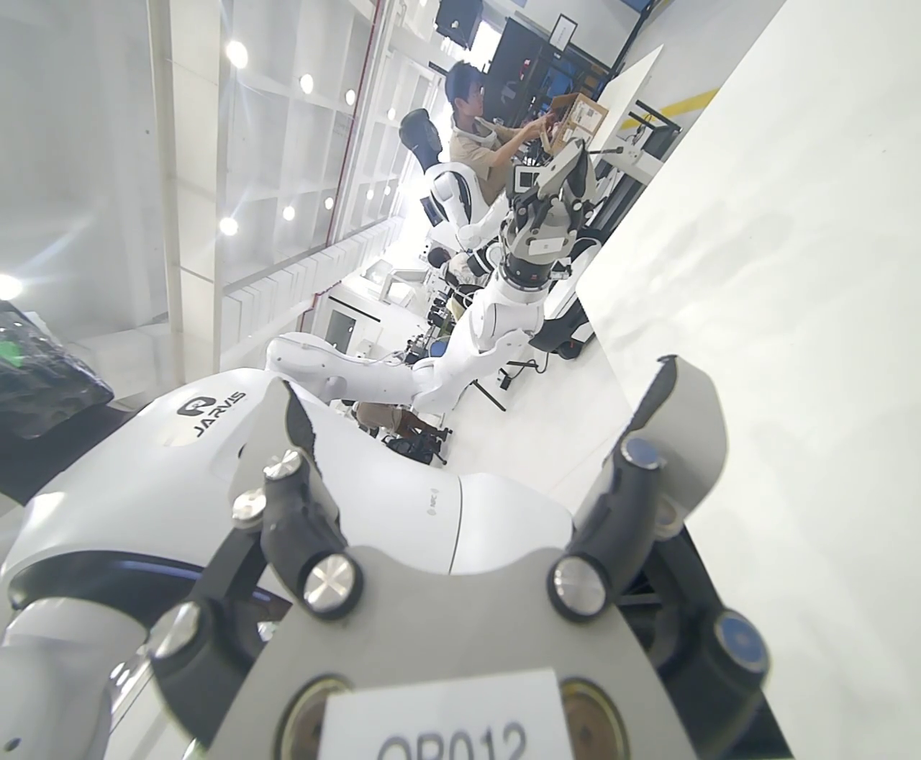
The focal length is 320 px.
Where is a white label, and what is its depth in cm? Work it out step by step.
Position in the image: (509, 716)
Endpoints: (325, 714), (563, 714)
Apparent size = 563 − 325 = 238 px
Actual size ≈ 3.5 cm
Distance = focal length × actual size / apparent size = 320 × 3.5 / 238 = 4.7 cm
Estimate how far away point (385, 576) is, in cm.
6.0
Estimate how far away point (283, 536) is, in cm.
6.7
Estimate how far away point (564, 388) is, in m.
2.308
